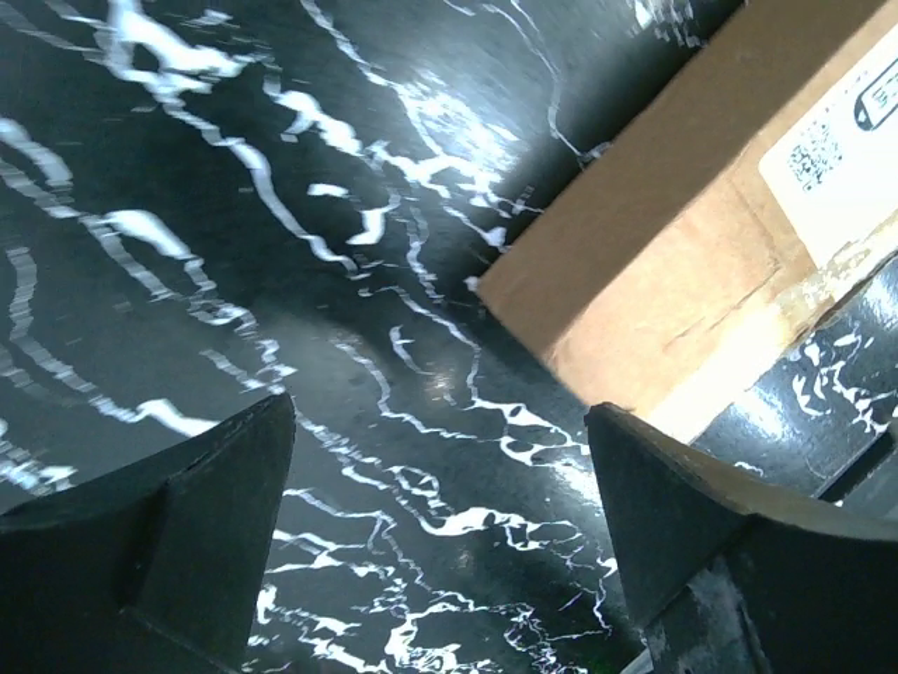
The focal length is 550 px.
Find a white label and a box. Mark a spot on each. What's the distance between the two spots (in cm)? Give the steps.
White label: at (831, 172), depth ≈ 16.1 cm
Box: at (734, 214), depth ≈ 15.9 cm
Difference across the image ≈ 3.3 cm
Depth difference = 16.1 − 15.9 = 0.2 cm
Distance = √(difference across the image² + depth difference²) = √(3.3² + 0.2²) = 3.3 cm
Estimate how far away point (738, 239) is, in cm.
16.3
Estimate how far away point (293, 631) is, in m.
0.27
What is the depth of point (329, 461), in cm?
24.2
